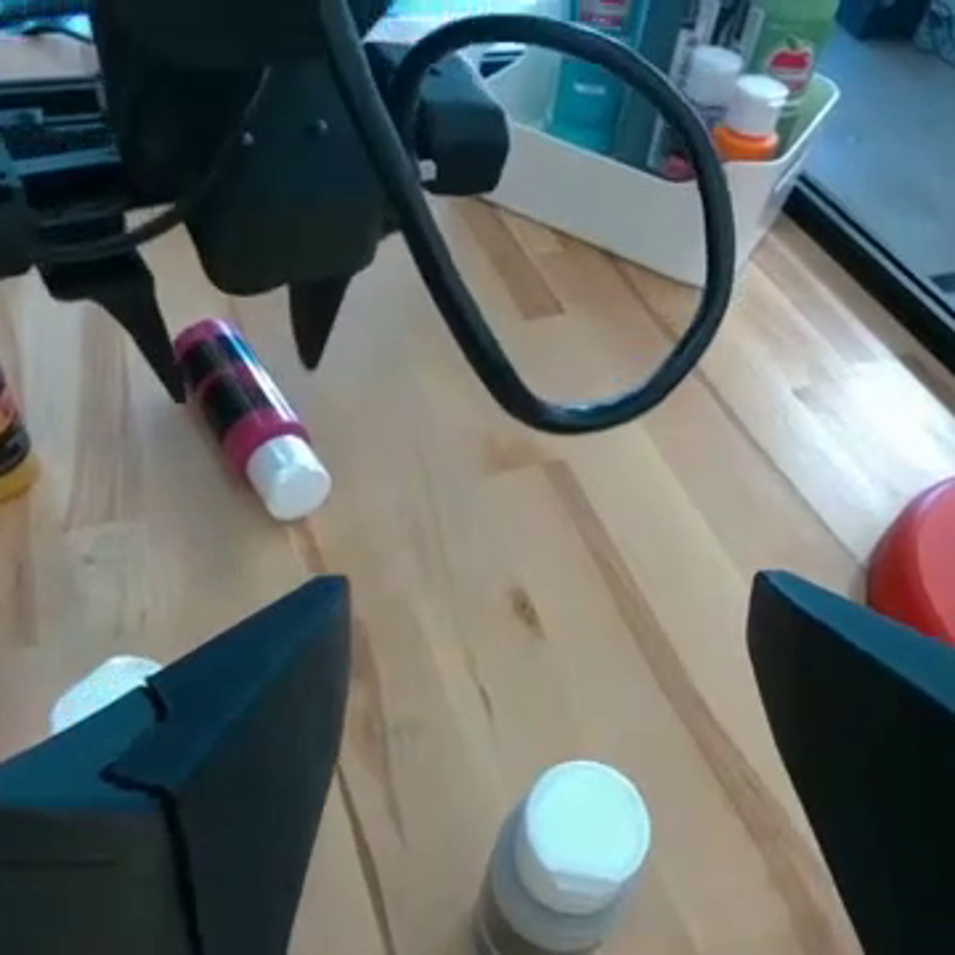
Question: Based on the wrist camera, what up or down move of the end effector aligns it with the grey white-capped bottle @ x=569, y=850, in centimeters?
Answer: down by 7.9

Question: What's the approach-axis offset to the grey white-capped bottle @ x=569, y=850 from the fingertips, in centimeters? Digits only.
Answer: 4.1

